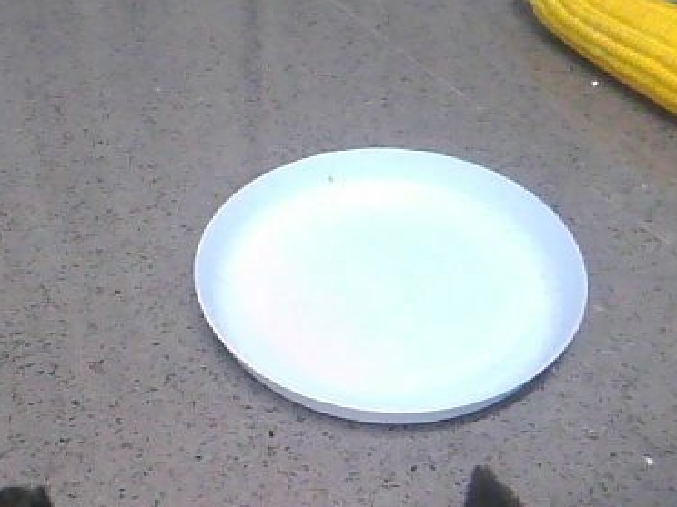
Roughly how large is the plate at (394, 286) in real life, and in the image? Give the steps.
Physical size ~ 18.1 cm
Edge pixels: (195, 285), (586, 285)
Size in the image = 586 - 195 = 391 px
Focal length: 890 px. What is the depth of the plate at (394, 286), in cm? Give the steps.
Distance from the camera = focal length * physical size / size in the image = 890 * 18.1 / 391 = 41.2 cm
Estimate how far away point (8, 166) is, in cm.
51.8
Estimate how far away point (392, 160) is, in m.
0.482
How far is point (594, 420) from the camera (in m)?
0.381
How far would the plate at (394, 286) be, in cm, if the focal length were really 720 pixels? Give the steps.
Distance from the camera = focal length * physical size / size in the image = 720 * 18.1 / 391 = 33.3 cm
